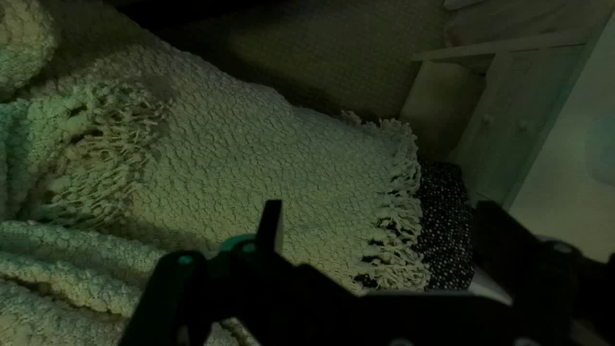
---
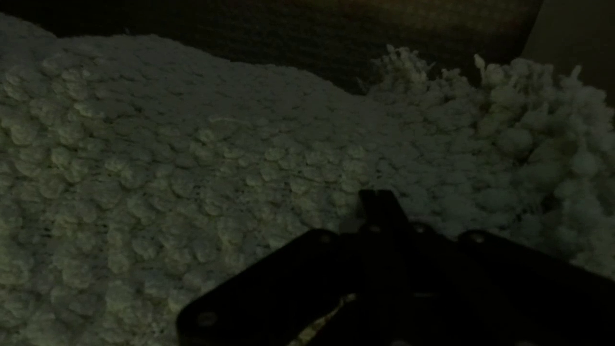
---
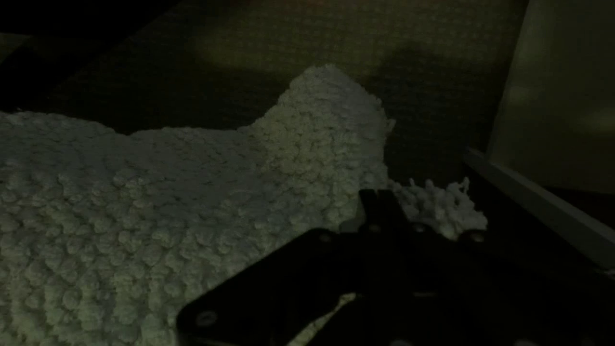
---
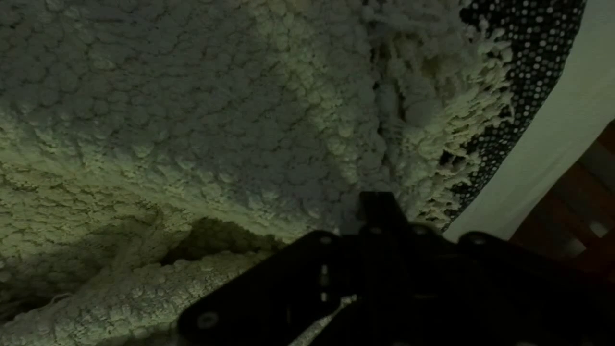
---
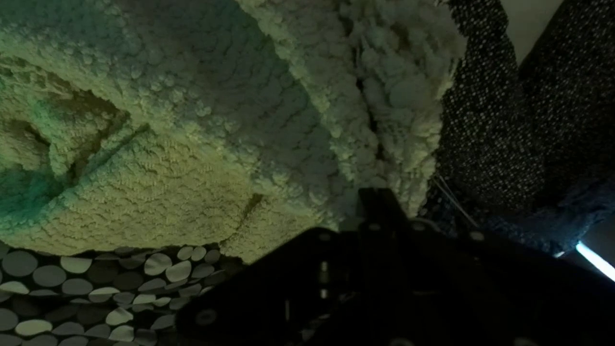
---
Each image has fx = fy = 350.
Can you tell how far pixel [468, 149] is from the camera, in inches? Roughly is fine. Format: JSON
{"answer_in": 21}
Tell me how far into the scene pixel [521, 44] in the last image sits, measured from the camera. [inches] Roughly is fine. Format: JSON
{"answer_in": 23}
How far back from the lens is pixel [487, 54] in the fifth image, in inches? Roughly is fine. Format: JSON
{"answer_in": 19}
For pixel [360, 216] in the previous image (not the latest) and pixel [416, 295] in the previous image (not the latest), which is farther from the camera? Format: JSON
{"answer": "pixel [360, 216] in the previous image (not the latest)"}
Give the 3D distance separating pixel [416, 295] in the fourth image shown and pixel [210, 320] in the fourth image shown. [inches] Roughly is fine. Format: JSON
{"answer_in": 2}
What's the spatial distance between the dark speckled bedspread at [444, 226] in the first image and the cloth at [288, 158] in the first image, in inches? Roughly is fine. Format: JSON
{"answer_in": 11}
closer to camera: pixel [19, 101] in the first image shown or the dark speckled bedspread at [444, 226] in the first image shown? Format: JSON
{"answer": "pixel [19, 101] in the first image shown"}
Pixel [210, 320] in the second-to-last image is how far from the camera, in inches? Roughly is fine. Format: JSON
{"answer_in": 3}
